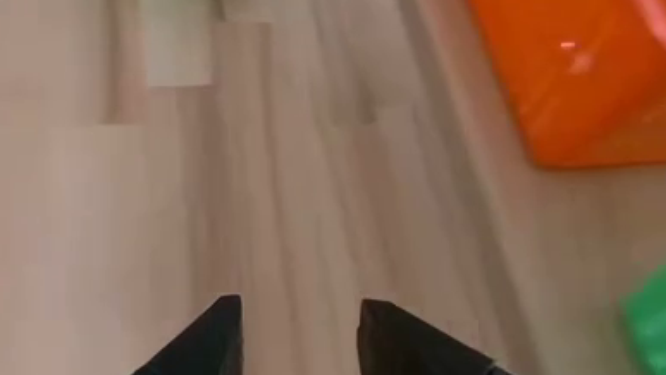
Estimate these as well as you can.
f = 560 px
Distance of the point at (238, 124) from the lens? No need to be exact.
0.32 meters
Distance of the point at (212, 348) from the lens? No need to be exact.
0.08 meters
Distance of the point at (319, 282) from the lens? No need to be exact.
0.29 meters
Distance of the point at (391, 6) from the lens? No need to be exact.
0.40 meters
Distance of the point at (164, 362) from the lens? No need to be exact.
0.07 meters
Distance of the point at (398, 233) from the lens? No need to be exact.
0.32 meters
